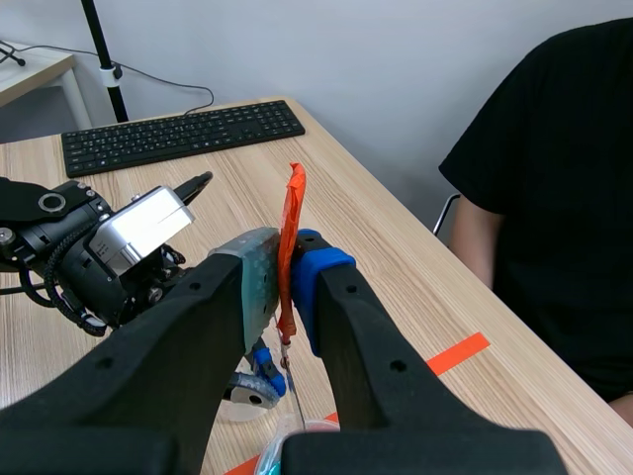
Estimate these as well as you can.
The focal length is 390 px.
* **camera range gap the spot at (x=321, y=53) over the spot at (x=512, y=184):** 16.2 centimetres
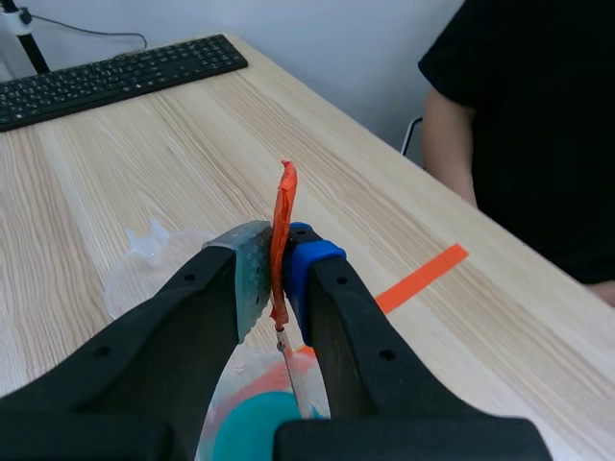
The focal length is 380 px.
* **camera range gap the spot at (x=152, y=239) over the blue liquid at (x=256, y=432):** 15.0 centimetres
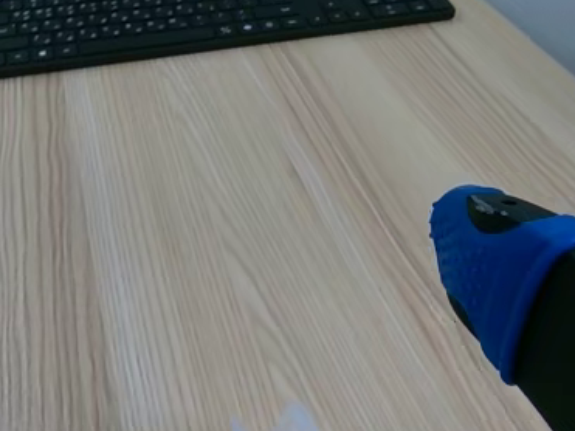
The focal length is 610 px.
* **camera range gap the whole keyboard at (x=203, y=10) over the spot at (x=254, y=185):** 12.2 centimetres
